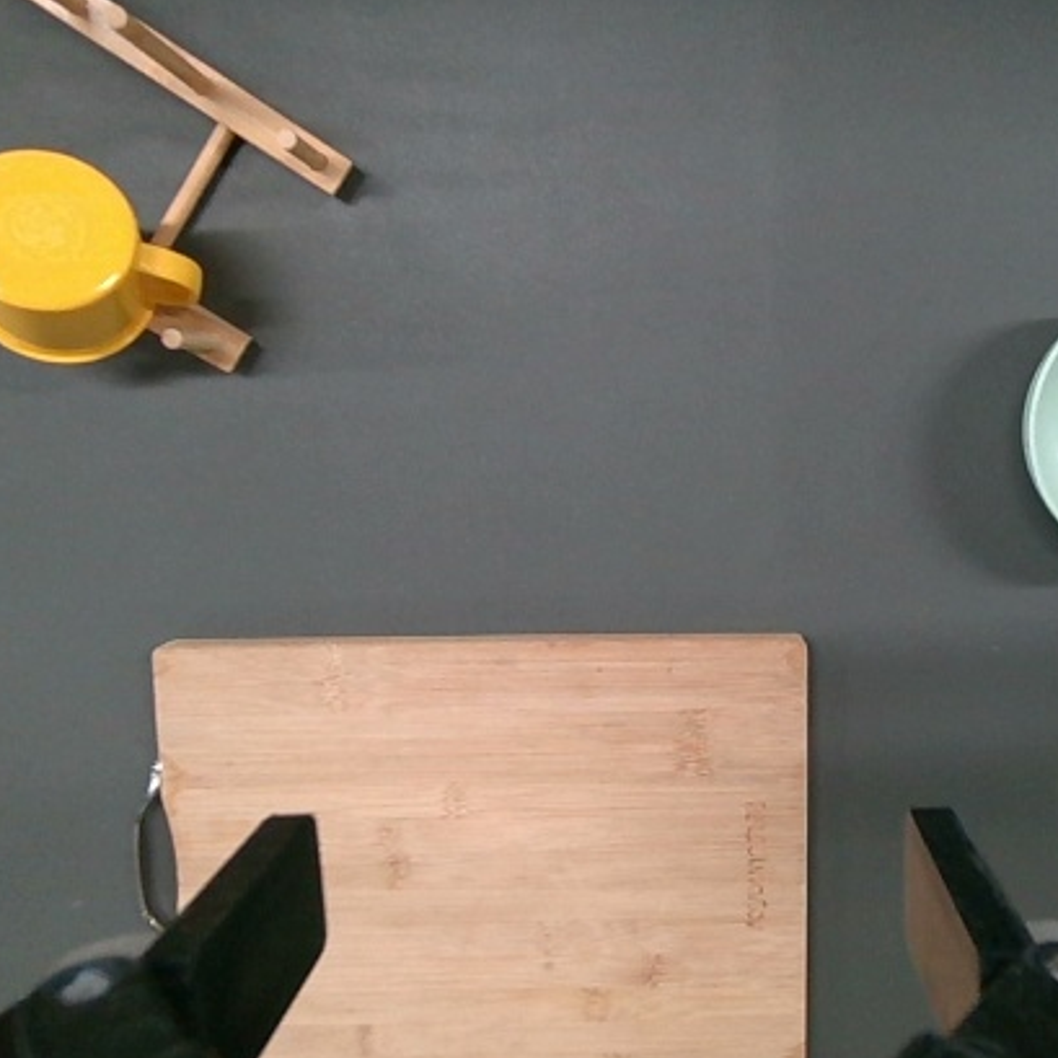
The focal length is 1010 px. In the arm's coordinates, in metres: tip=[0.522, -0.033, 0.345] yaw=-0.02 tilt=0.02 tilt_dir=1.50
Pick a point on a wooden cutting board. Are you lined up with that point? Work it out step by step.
Wooden cutting board: pixel (560, 821)
Spot straight below the gripper: (661, 570)
Gap right in the picture ~ -0.054 m
Gap up in the picture ~ -0.127 m
Picture right, in the arm's axes = (cos(yaw), sin(yaw)) = (cos(-0.02), sin(-0.02)) = (1.000, -0.020)
Picture up, in the arm's axes = (-sin(yaw), cos(yaw)) = (0.020, 1.000)
Move = gap right * picture right + gap up * picture up = -0.054 * (1.000, -0.020) + (-0.127) * (0.020, 1.000) = (-0.057, -0.126) m
Goal = tip + move = (0.522, -0.033) + (-0.057, -0.126) = (0.465, -0.159) m
Length of the move = sqrt((-0.057)**2 + (-0.126)**2) = 0.138 m
Lined up (within 0.02 m)? 0.138 >= 0.02, so no
